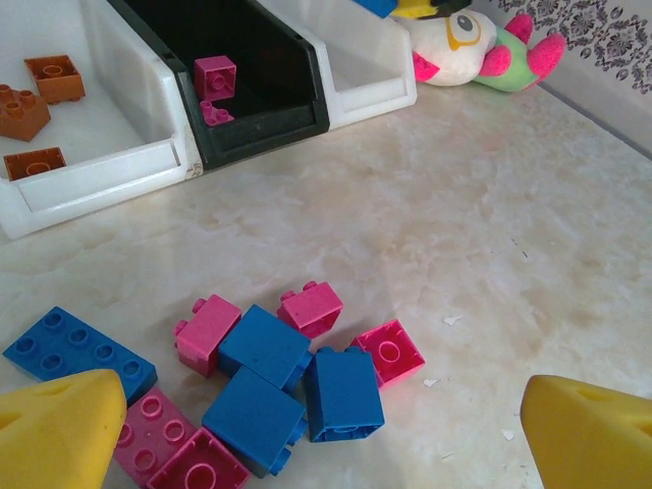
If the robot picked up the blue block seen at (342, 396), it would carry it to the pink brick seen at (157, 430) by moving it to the left in the frame.
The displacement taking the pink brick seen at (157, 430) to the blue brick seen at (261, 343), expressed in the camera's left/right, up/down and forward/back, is 4cm to the right, 3cm up and 3cm forward.
